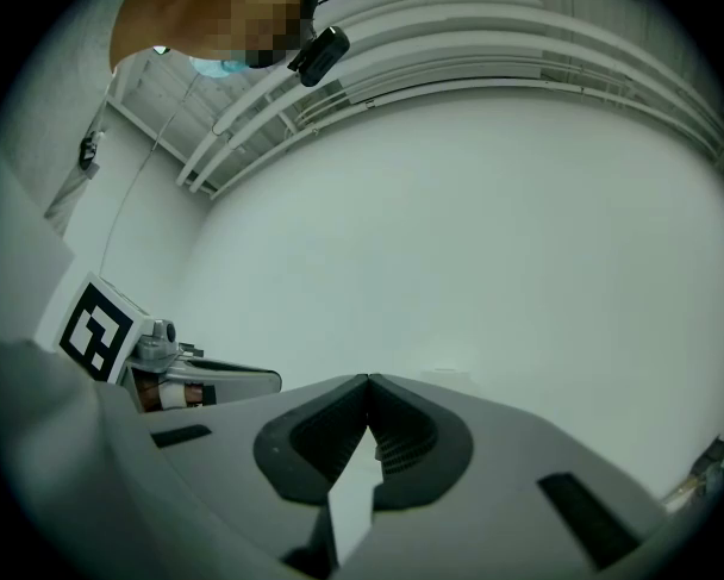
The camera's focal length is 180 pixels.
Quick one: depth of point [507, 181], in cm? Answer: 39.5 centimeters.
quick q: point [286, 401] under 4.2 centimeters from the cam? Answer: No.
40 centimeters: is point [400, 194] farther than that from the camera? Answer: Yes.
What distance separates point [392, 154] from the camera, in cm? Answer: 63.1 centimeters.
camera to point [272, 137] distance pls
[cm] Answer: 132.6 centimeters.
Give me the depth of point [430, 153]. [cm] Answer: 55.2 centimeters.
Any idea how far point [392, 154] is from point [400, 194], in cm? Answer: 26.7 centimeters.
